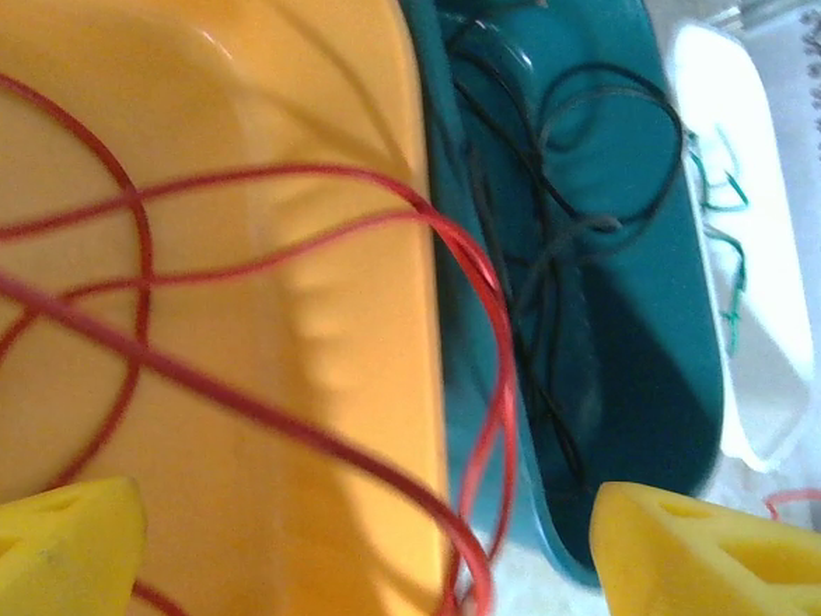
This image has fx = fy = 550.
Aligning the fingers with the orange bin at pixel <199, 70>, as seen in the wrist camera, takes a vertical move of 2.5 inches up.
The forward distance from the fingertips along the gripper's pointing direction to the orange bin at pixel <199, 70> is 4.8 inches.
The TCP must translate sideways to align with the orange bin at pixel <199, 70>, by 2.1 inches left.
In the photo, the teal bin at pixel <632, 371> is found to the right of the gripper.
In the pointing direction, the distance still to close between the jaws and the teal bin at pixel <632, 371> is 6.9 inches.
